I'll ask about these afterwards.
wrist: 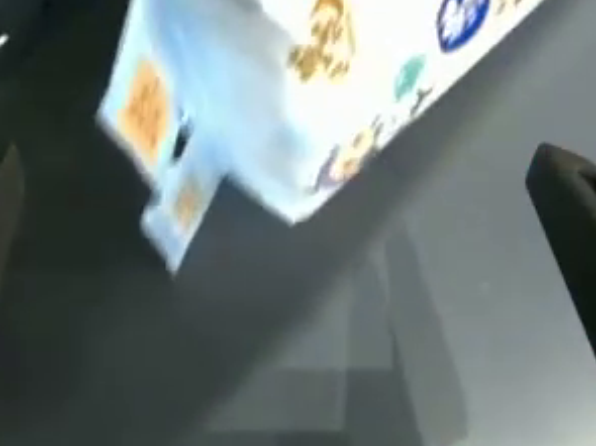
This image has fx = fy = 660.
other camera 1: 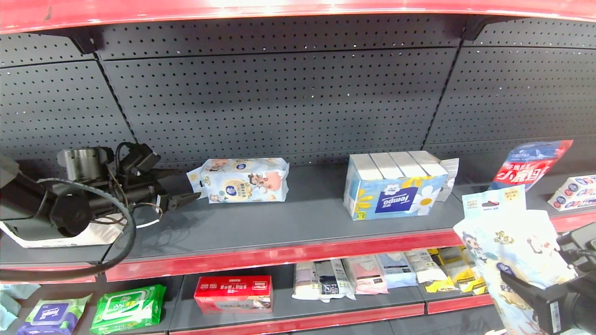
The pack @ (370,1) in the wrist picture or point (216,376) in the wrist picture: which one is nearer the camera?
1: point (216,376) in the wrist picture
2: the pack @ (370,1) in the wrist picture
2: the pack @ (370,1) in the wrist picture
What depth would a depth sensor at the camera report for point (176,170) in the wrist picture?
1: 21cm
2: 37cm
1: 21cm
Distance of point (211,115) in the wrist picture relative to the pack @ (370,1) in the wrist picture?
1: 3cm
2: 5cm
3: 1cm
2: 5cm
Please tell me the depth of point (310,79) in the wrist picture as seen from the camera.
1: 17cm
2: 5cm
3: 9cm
1: 17cm
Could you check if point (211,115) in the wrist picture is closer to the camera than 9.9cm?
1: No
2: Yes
1: No
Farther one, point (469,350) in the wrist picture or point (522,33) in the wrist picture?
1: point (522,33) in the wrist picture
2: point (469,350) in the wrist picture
1: point (522,33) in the wrist picture
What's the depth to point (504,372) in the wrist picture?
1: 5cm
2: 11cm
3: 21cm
3: 21cm
